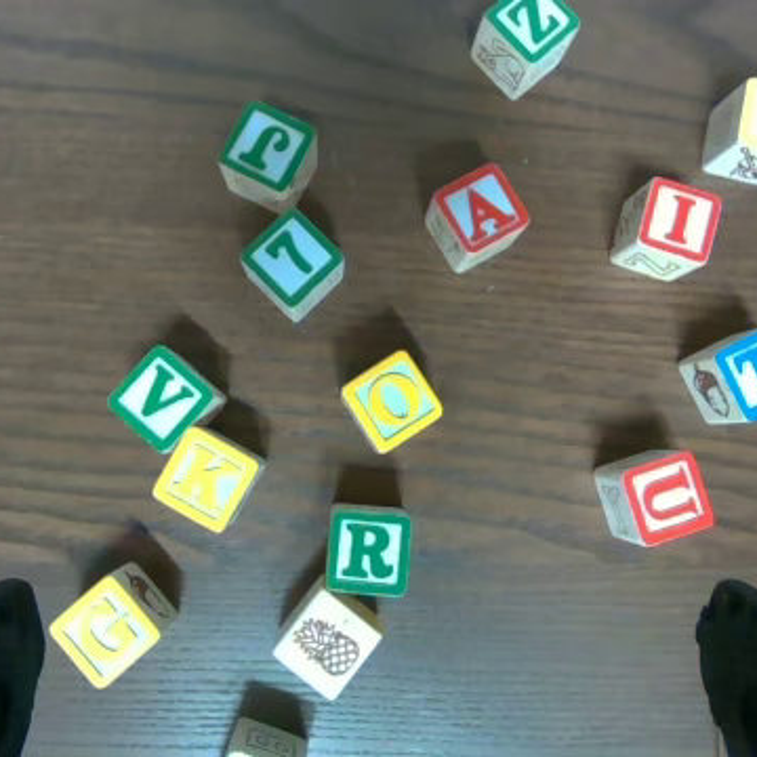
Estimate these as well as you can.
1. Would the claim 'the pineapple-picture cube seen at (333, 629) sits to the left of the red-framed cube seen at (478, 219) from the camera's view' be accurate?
Yes.
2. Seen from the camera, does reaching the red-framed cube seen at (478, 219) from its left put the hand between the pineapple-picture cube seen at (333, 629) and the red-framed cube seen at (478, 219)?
Yes.
